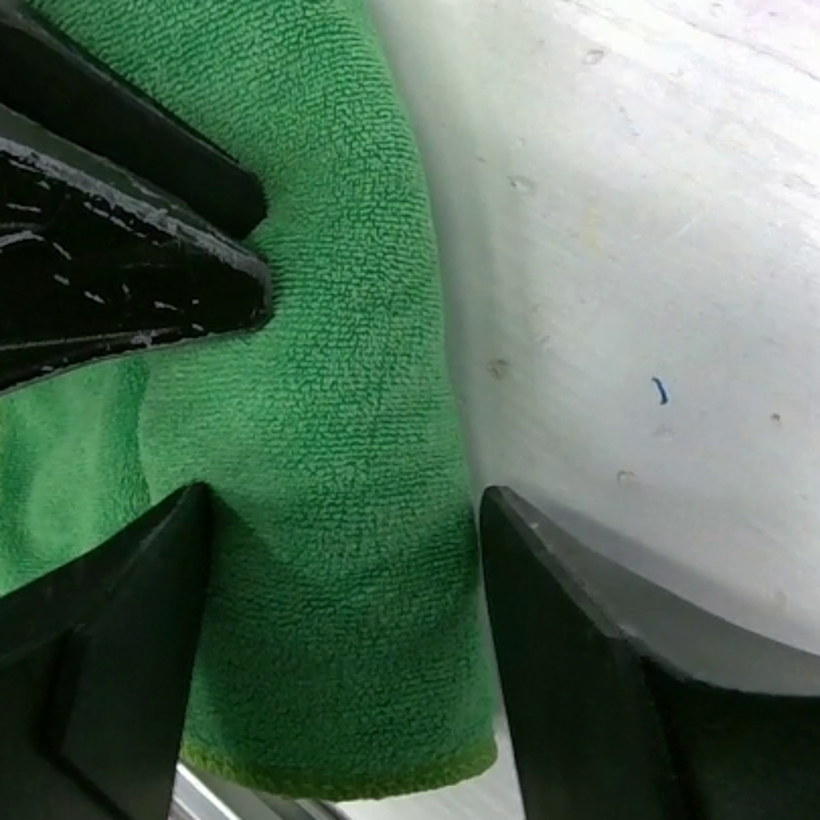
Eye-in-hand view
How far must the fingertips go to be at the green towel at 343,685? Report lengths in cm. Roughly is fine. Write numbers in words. three centimetres
